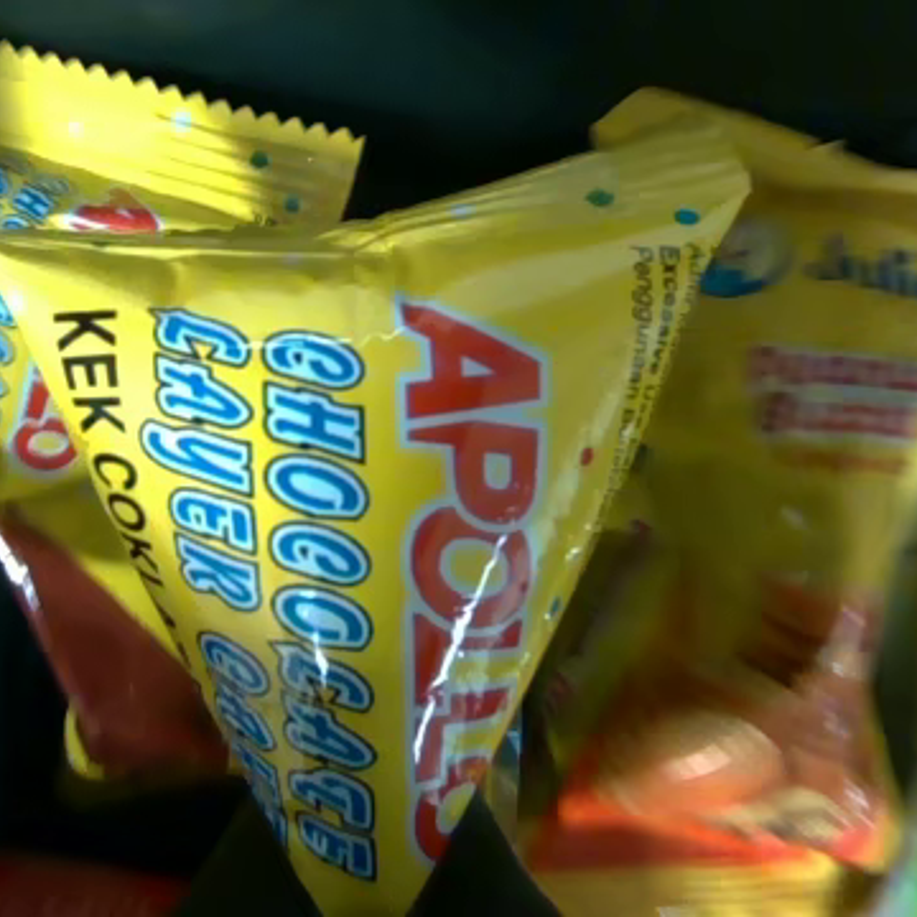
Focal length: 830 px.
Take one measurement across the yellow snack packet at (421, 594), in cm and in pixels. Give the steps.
Actual size ≈ 4.7 cm
Endpoints: (362, 222), (458, 821)
Size in pixels = √((458 − 362)² + (821 − 222)²) = 607 px
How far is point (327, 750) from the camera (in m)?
0.06
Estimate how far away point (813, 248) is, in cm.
9.2
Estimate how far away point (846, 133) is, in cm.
9.3
